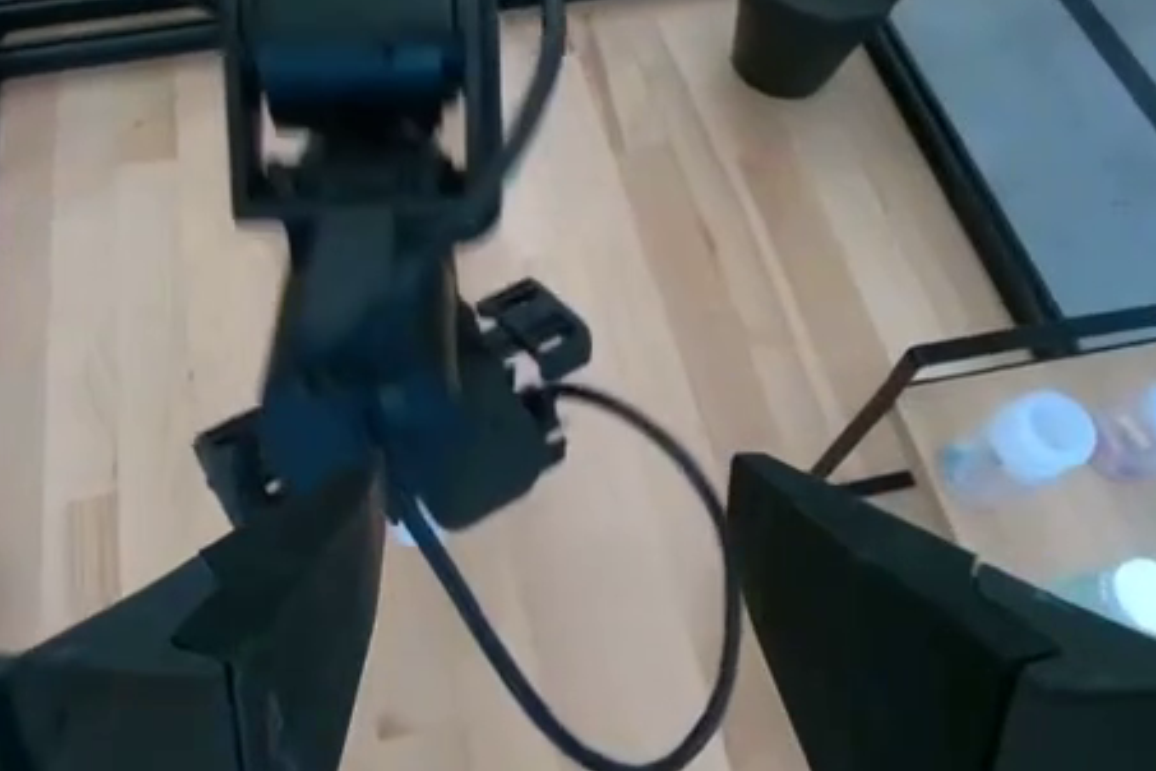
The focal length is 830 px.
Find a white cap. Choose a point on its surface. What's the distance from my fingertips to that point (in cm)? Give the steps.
Where the fingertips would meet: pixel (556, 486), depth ≈ 10.9 cm
White cap: pixel (1037, 432), depth ≈ 32.3 cm
Ahead = object depth - fingertip depth = 32.3 - 10.9 = 21.4 cm
Right of the fingertips ≈ 21.1 cm
Down from the fingertips ≈ 1.6 cm
Total distance = sqrt(ahead^2 + right^2 + down^2) = sqrt(21.4^2 + 21.1^2 + 1.6^2) = 30.1 cm
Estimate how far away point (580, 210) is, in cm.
61.9
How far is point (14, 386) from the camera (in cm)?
55.2
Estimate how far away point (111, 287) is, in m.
0.586
